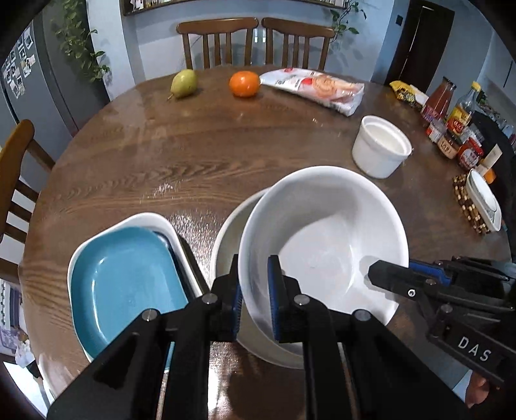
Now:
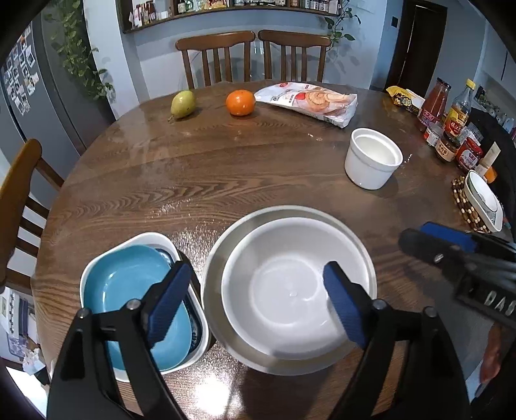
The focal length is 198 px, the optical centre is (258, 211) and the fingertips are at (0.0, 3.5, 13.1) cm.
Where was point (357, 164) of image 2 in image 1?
[365, 151]
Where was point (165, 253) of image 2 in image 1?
[162, 236]
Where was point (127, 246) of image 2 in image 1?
[121, 227]
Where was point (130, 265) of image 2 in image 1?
[123, 249]
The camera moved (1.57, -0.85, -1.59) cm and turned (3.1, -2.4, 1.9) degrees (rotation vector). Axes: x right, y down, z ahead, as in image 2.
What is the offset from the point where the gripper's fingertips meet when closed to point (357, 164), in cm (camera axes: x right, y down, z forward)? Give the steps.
Same point in image 1: (365, 151)
Lens distortion: too large to triangulate
Estimated depth ≈ 24.3 cm
Right of the camera ≈ 13.5 cm
Down from the camera ≈ -6.4 cm
From the fingertips = (right, down, depth) − fingertips = (13.5, -6.4, 24.3) − (0.0, 3.5, 13.1) = (13.5, -9.9, 11.2) cm
Would closing now pinch that exact spot? no
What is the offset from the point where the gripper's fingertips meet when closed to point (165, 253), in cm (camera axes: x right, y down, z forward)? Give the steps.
Same point in image 1: (162, 236)
Lens distortion: small
Corrected for the turn = (162, 236) rotated by (-3.1, 2.4, -1.9) degrees = (172, 249)
Parallax in x = 172 − 165 = 7 px, too small to triangulate
Estimated depth ≈ 18.6 cm
Right of the camera ≈ -9.6 cm
Down from the camera ≈ 4.3 cm
From the fingertips = (right, down, depth) − fingertips = (-9.6, 4.3, 18.6) − (0.0, 3.5, 13.1) = (-9.6, 0.8, 5.5) cm
Would closing now pinch that exact spot? no
